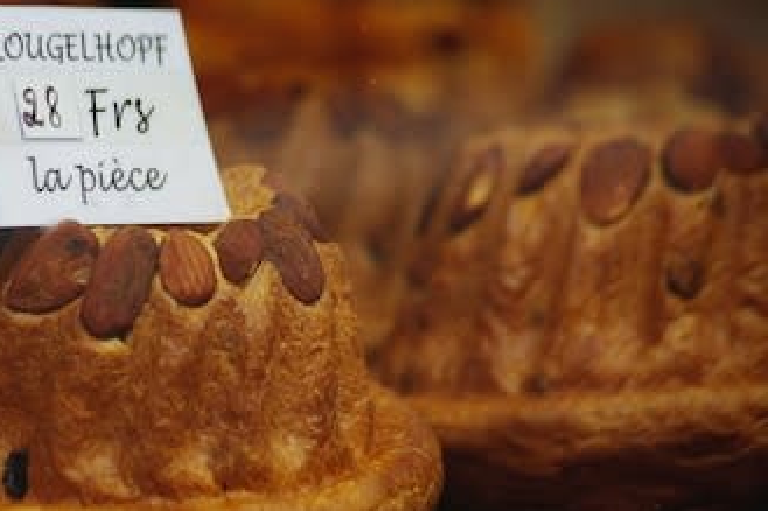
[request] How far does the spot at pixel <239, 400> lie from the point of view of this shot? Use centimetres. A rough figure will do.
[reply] About 58 centimetres.
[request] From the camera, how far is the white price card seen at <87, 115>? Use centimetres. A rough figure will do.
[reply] Roughly 60 centimetres from the viewpoint.
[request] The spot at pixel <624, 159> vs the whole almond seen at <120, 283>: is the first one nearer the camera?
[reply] No
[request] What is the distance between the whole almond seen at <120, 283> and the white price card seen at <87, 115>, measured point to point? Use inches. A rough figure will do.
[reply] Estimated: 2 inches.
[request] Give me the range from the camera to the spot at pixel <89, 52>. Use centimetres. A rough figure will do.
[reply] Estimated at 60 centimetres.
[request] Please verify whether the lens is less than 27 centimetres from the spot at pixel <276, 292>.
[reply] No
